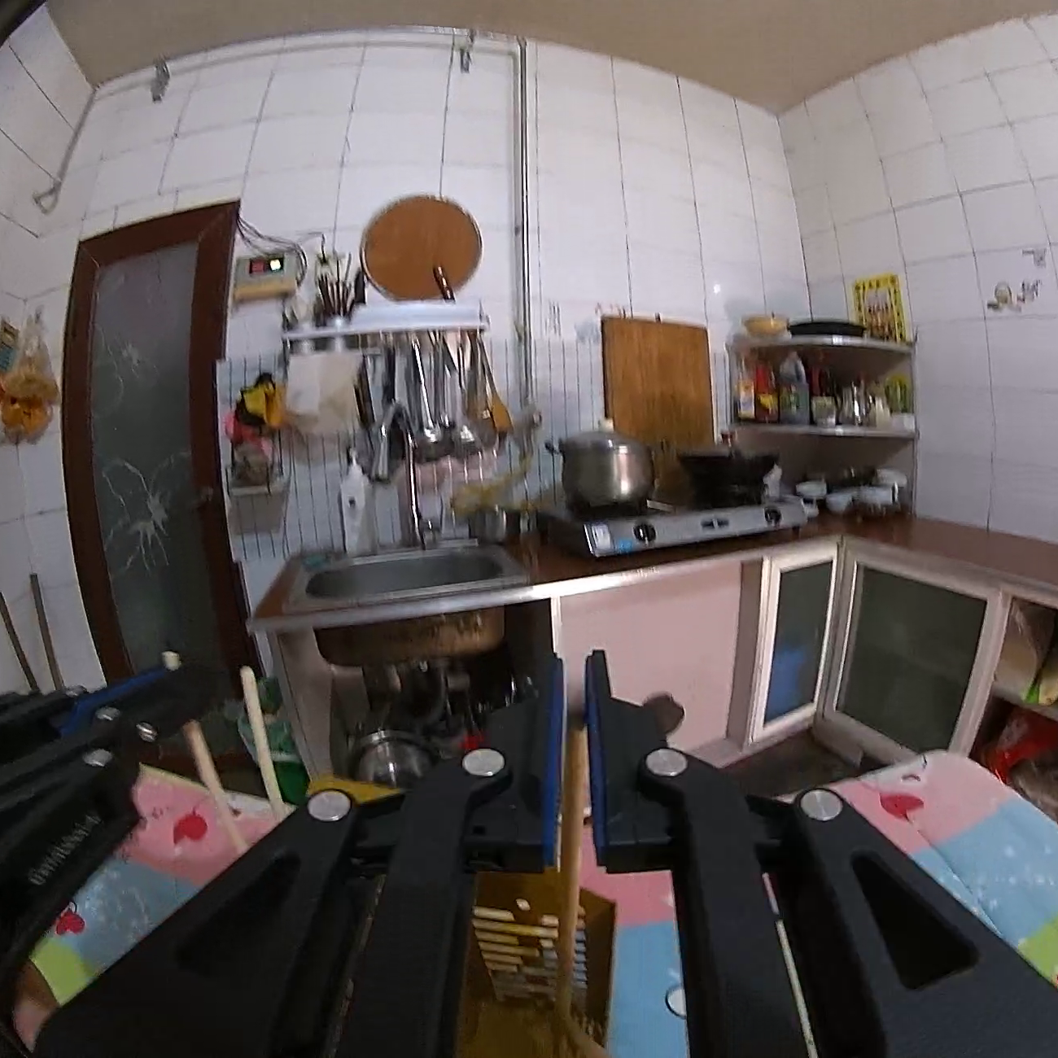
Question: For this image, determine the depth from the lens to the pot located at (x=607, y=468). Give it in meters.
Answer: approx. 1.234 meters

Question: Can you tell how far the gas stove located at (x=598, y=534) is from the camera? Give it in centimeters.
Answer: approx. 113.0 centimeters

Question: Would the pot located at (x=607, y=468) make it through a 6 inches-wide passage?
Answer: no

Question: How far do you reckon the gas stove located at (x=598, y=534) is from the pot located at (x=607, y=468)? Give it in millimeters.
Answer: approx. 196 millimeters

